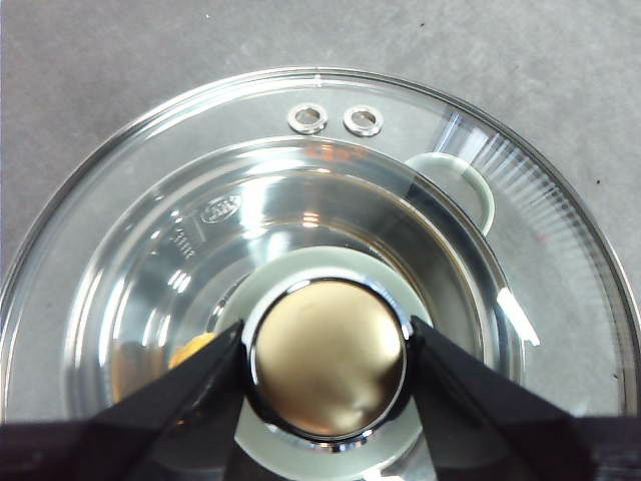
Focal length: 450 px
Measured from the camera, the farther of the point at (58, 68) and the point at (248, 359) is the point at (58, 68).
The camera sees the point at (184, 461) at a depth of 8.2 centimeters.
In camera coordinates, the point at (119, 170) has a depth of 17.6 centimeters.
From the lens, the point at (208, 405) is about 9.2 centimeters away.
